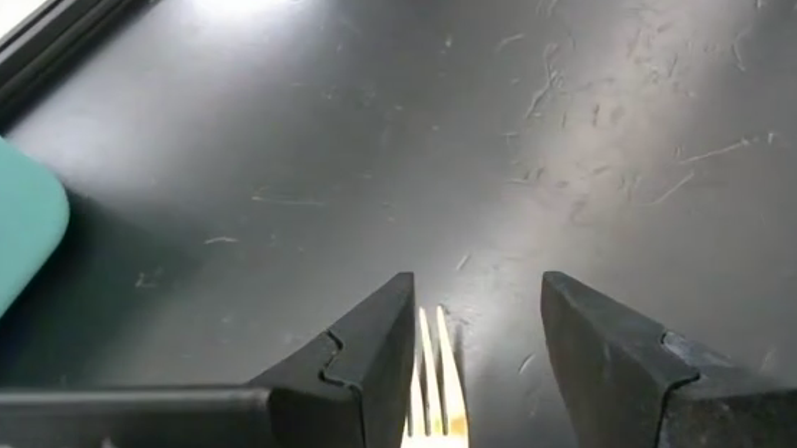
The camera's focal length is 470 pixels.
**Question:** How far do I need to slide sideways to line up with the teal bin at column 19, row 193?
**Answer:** Left by 18.7 centimeters.

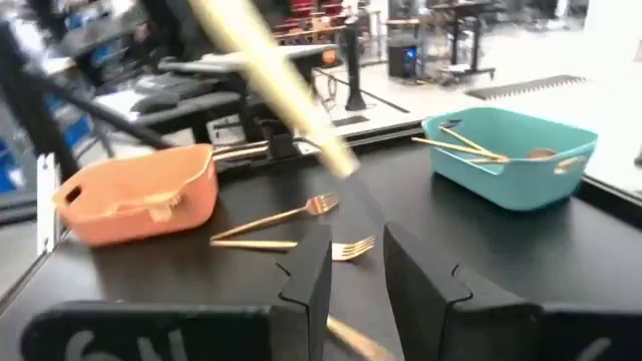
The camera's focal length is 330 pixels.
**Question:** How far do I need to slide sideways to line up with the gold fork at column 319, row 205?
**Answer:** Left by 2.2 centimeters.

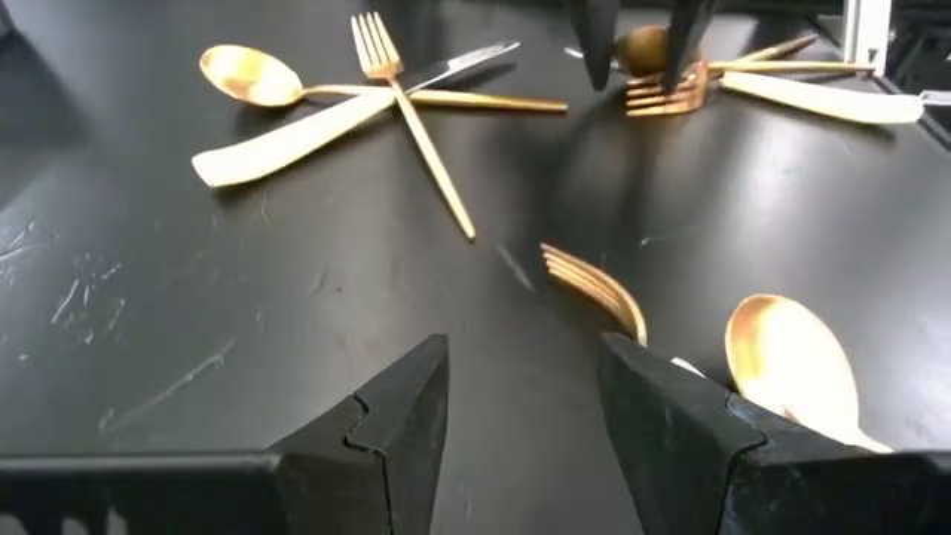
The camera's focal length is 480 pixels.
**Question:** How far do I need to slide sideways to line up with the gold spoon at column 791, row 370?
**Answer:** Right by 9.0 centimeters.

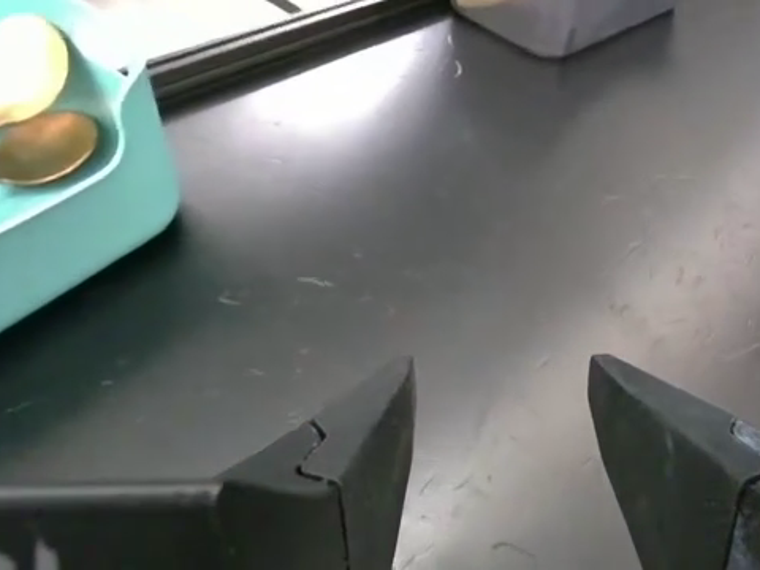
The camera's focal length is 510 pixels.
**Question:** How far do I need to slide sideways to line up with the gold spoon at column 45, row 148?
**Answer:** Left by 21.6 centimeters.

